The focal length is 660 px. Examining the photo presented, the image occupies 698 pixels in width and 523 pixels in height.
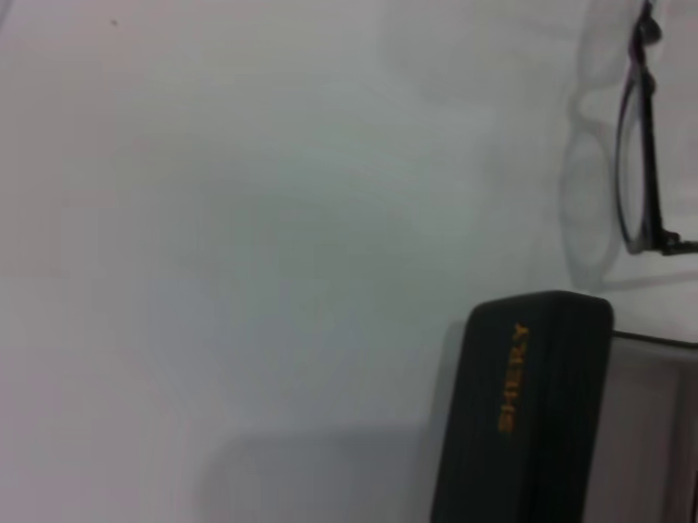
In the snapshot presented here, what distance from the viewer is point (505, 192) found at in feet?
0.768

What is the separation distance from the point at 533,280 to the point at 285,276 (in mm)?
89

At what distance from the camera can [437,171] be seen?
24.2cm

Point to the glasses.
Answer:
(635,175)

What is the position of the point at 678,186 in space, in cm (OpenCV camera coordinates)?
(11.1, -2.6, 22.1)

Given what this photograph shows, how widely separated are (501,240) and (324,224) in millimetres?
64

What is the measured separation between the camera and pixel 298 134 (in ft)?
0.852

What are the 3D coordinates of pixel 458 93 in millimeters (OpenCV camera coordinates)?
(43, -63, 246)

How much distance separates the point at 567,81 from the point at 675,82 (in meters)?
0.035

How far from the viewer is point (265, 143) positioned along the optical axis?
0.263 m

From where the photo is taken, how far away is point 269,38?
27.4 centimetres

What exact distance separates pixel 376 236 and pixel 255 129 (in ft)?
0.226

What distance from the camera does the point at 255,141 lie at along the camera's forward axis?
26.4 centimetres

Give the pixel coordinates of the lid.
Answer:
(524, 414)

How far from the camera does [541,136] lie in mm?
236

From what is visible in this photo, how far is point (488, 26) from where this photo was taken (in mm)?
249
